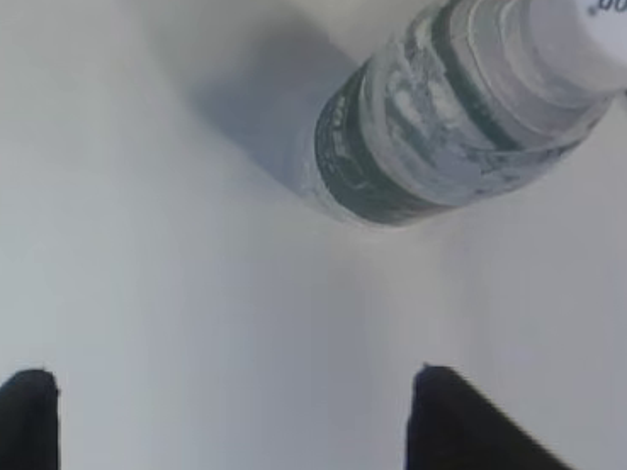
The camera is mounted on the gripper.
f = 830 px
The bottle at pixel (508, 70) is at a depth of nineteen centimetres.
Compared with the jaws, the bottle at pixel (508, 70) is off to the right.
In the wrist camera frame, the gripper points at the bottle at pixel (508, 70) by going up.
